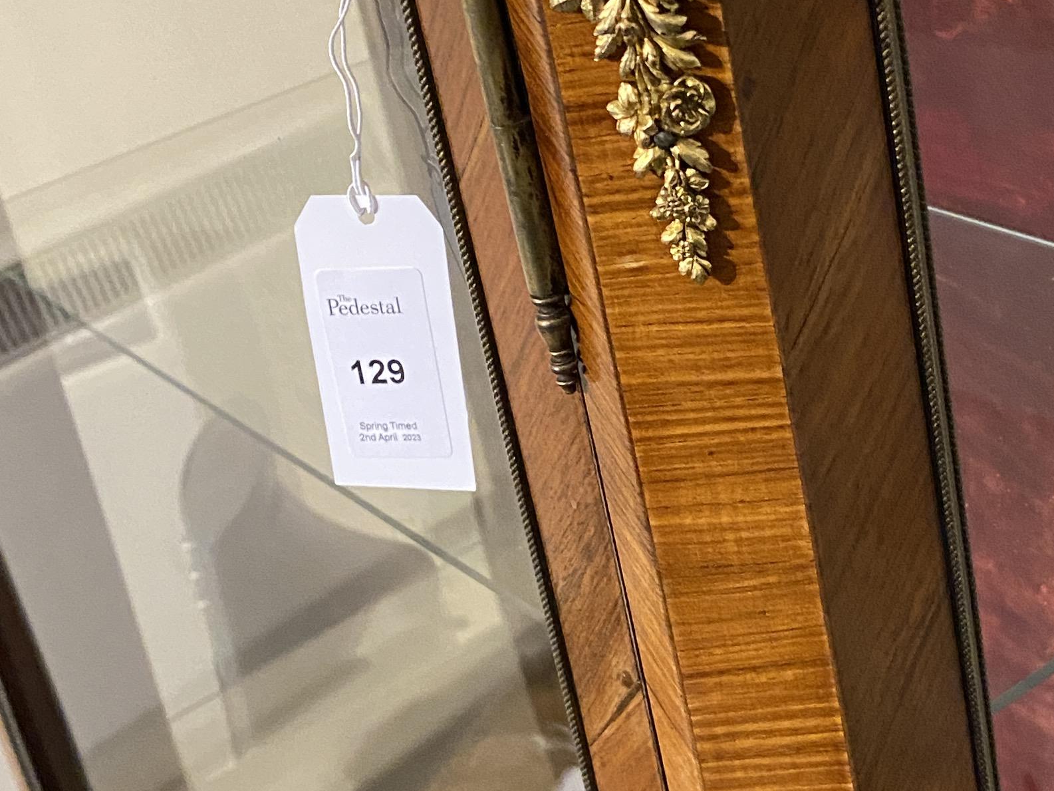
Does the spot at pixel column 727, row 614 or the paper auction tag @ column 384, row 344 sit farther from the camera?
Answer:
The paper auction tag @ column 384, row 344.
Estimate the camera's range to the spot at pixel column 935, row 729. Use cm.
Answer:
66.4 cm.
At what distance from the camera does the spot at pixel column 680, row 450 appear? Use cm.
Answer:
62.0 cm.
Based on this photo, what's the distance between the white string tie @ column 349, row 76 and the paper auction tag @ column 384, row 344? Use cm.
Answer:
8.1 cm.
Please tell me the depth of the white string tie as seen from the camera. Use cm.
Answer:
71.3 cm.
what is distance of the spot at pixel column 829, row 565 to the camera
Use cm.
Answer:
62.6 cm.
